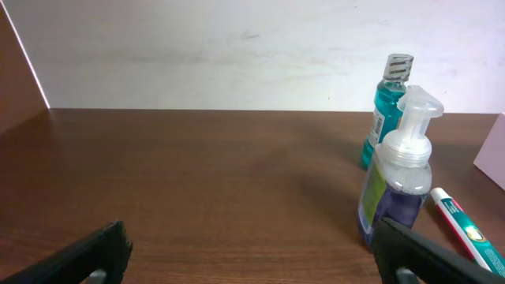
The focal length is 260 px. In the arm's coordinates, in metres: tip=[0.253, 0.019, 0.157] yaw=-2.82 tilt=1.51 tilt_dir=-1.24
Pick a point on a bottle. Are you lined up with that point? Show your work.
Bottle: at (397, 185)
Going straight down, the gripper lands: below the image
Offset right in the image ≈ 0.132 m
Offset up in the image ≈ 0.118 m
Image right, in the arm's axes = (cos(yaw), sin(yaw)) = (cos(-2.82), sin(-2.82)) = (-0.949, -0.316)
Image up, in the arm's axes = (-sin(yaw), cos(yaw)) = (0.316, -0.949)
Move = offset right * image right + offset up * image up = 0.132 * (-0.949, -0.316) + 0.118 * (0.316, -0.949) = (-0.088, -0.154) m
New position = tip + move = (0.253, 0.019) + (-0.088, -0.154) = (0.165, -0.135) m
Distance to move = sqrt((-0.088)^2 + (-0.154)^2) = 0.177 m
Lined up (within 0.02 m)? 0.177 >= 0.02, so no
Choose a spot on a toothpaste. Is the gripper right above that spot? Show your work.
Toothpaste: at (488, 259)
Going straight down, the gripper lands: below the image
Offset right in the image ≈ 0.241 m
Offset up in the image ≈ 0.103 m
Image right, in the arm's axes = (cos(yaw), sin(yaw)) = (cos(-2.82), sin(-2.82)) = (-0.949, -0.316)
Image up, in the arm's axes = (-sin(yaw), cos(yaw)) = (0.316, -0.949)
Move = offset right * image right + offset up * image up = 0.241 * (-0.949, -0.316) + 0.103 * (0.316, -0.949) = (-0.196, -0.174) m
New position = tip + move = (0.253, 0.019) + (-0.196, -0.174) = (0.057, -0.155) m
Distance to move = sqrt((-0.196)^2 + (-0.174)^2) = 0.262 m
Lined up (within 0.02 m)? 0.262 >= 0.02, so no
